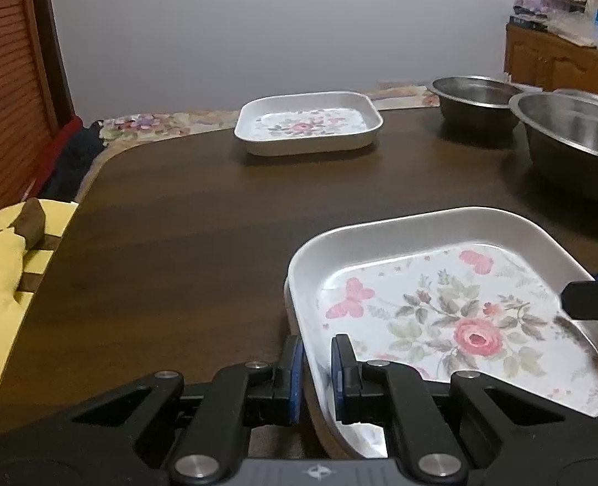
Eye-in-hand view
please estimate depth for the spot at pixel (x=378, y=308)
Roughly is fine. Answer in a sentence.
Measured from the camera, the spot at pixel (x=378, y=308) is 8 in away.
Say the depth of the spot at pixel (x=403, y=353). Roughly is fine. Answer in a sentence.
The scene depth at the spot at pixel (x=403, y=353) is 7 in.
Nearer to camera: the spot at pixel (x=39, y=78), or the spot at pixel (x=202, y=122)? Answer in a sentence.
For the spot at pixel (x=39, y=78) versus the spot at pixel (x=202, y=122), closer to the camera is the spot at pixel (x=39, y=78).
